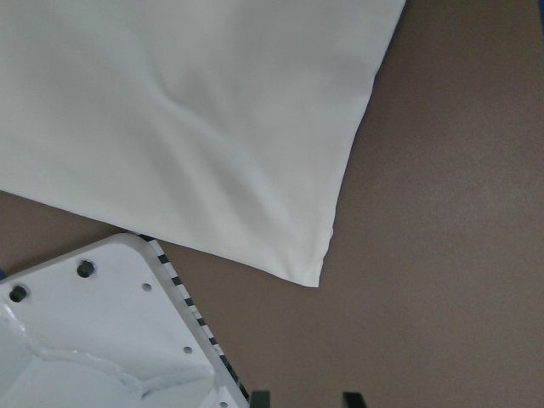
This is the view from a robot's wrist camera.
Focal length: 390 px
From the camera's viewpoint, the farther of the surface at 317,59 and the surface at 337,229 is the surface at 337,229.
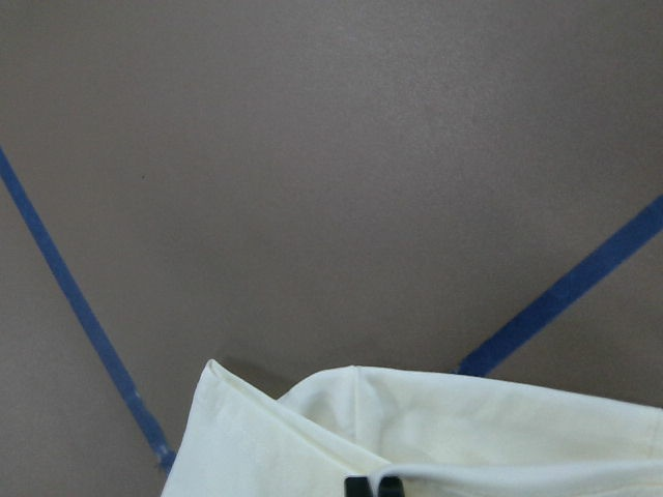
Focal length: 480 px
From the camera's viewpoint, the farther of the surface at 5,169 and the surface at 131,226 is the surface at 5,169.
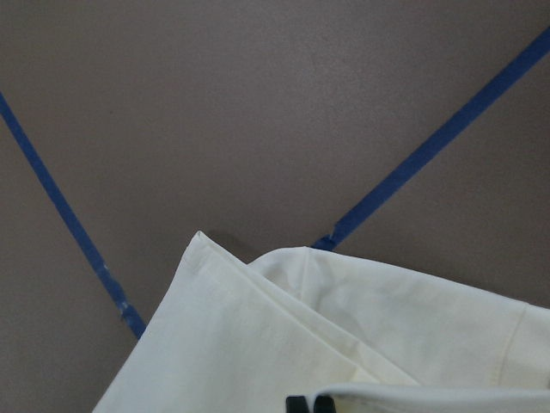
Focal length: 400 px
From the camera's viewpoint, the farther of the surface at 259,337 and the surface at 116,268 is the surface at 116,268.
